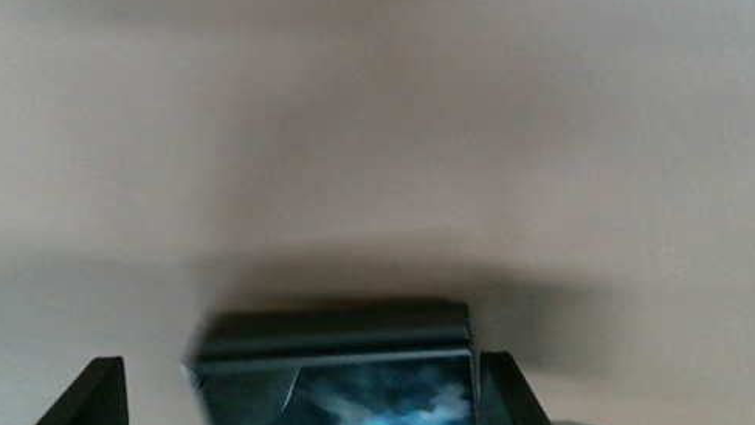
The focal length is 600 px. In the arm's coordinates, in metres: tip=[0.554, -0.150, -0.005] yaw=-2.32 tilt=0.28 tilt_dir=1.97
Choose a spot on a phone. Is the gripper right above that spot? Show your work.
Phone: pixel (341, 414)
Where the gripper would land: (303, 365)
Error right in the picture ≈ 0.011 m
Error up in the picture ≈ -0.007 m
Picture right, in the arm's axes = (cos(yaw), sin(yaw)) = (cos(-2.32), sin(-2.32)) = (-0.681, -0.732)
Picture up, in the arm's axes = (-sin(yaw), cos(yaw)) = (0.732, -0.681)
Move = error right × picture right + error up × picture up = 0.011 × (-0.681, -0.732) + (-0.007) × (0.732, -0.681) = (-0.013, -0.003) m
New position = tip + move = (0.554, -0.150) + (-0.013, -0.003) = (0.541, -0.153) m
Distance to move = √((-0.013)² + (-0.003)²) = 0.013 m
Lined up (within 0.02 m)? 0.013 < 0.02, so yes
